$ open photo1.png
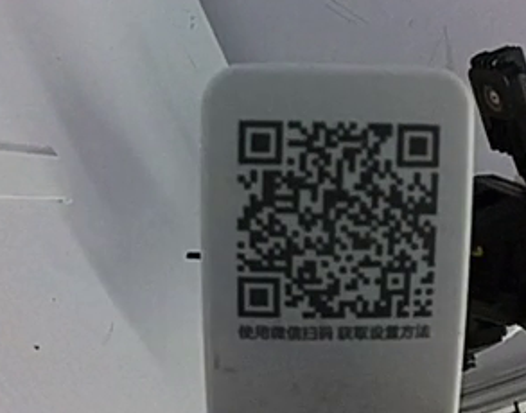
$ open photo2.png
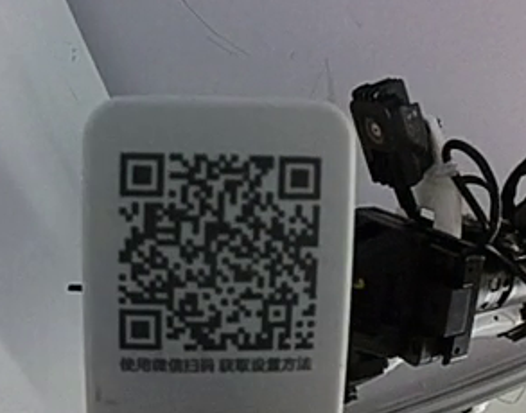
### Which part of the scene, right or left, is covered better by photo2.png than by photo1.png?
right

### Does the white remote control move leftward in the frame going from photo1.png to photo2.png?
yes

